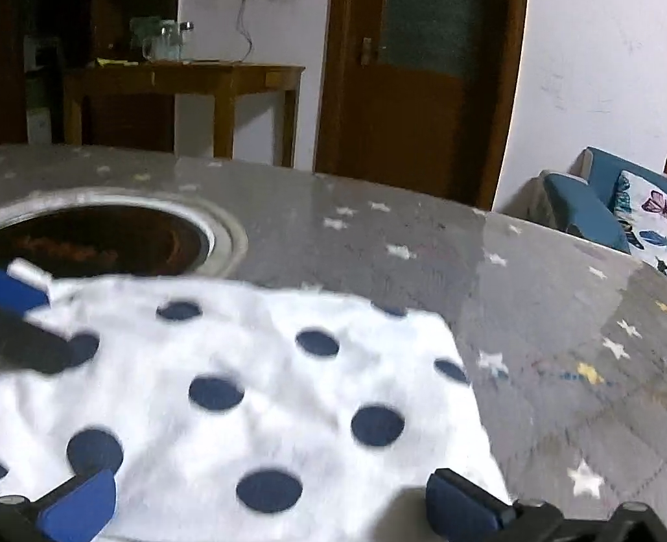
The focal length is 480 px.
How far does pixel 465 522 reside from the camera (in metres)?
0.10

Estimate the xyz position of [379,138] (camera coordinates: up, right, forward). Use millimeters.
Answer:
(665, 238, 2339)

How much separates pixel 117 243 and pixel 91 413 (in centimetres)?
24.5

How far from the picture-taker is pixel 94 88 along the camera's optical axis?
1595 mm

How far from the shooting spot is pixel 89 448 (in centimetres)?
13.5

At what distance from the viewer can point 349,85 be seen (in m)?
2.19

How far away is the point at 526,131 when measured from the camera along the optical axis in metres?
1.95

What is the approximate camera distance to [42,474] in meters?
0.12

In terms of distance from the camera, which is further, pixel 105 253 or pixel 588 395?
pixel 105 253

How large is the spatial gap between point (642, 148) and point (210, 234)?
2121 millimetres

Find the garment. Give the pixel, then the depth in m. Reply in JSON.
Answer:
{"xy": [245, 400], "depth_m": 0.170}

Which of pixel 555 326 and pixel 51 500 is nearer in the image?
pixel 51 500

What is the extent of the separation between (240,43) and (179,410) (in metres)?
2.32

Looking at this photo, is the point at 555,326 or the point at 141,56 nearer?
the point at 555,326

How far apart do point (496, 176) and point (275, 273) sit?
1940 mm

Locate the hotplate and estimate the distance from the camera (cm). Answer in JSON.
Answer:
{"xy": [102, 238], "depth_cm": 36.9}

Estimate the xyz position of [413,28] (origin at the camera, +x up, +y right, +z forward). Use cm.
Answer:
(119.0, 41.6, 211.2)

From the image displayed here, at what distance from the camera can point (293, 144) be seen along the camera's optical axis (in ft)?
7.43

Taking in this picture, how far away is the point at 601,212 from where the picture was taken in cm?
133.5
